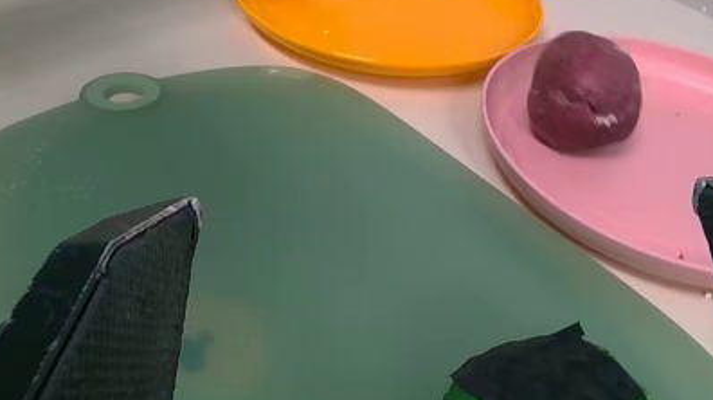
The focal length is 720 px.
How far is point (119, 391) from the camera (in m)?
0.071
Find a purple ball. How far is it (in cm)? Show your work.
Pixel: (586, 98)
Endpoints: (584, 33), (584, 150)
Span in the image = 150 - 33 = 117 px
True span ≈ 5.6 cm
Distance from the camera = focal length · true span / span in the image = 720 · 5.6 / 117 = 34.5 cm
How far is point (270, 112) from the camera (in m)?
0.347
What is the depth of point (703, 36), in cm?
49.7
